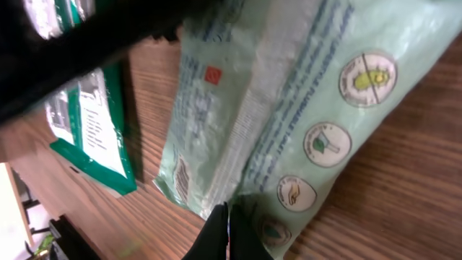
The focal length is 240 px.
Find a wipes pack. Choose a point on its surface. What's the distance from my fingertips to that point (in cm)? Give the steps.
Where the fingertips would meet: at (228, 215), depth: about 9.5 cm
Wipes pack: at (300, 68), depth: about 6.4 cm
Forward = object depth - fingertip depth = 6.4 - 9.5 = -3.1 cm
Right of the fingertips: about 2.0 cm
Down from the fingertips: about -5.2 cm
Distance = sqrt(forward^2 + right^2 + down^2) = sqrt((-3.1)^2 + 2.0^2 + (-5.2)^2) = 6.4 cm
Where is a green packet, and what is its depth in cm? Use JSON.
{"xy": [84, 107], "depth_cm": 19.0}
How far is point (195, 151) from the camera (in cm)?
10.0
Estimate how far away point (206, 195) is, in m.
0.107
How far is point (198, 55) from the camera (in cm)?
8.0
